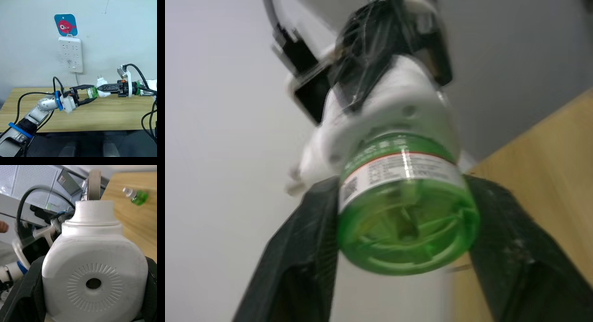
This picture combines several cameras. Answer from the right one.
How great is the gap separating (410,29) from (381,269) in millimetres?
123

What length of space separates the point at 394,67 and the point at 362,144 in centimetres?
3.4

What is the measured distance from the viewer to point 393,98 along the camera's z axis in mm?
86

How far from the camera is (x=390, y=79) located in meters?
0.094

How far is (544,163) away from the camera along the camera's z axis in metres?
0.415

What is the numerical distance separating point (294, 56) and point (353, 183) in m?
0.139

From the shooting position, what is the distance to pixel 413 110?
0.310 feet

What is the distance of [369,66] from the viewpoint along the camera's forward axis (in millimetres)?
100

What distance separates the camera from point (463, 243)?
3.09 inches

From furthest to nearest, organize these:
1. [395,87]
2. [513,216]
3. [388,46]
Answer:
[388,46] > [395,87] > [513,216]

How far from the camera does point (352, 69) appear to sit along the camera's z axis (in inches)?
4.21

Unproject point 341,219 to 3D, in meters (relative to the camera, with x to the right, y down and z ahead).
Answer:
(-0.010, 0.017, 0.074)

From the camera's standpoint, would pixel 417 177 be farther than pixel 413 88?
No

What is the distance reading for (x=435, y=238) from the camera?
0.079 metres

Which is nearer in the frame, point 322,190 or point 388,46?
point 322,190

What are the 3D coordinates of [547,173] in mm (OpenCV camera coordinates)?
(257, 20, 397)

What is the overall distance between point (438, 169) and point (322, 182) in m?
0.037

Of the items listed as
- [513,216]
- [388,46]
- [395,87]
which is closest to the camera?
[513,216]

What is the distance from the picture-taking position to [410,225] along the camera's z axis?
2.96 inches

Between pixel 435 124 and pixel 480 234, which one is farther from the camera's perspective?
pixel 435 124

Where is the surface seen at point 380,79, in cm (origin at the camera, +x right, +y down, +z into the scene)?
(0.0, -2.9, 9.6)

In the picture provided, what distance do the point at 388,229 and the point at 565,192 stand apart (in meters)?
0.371
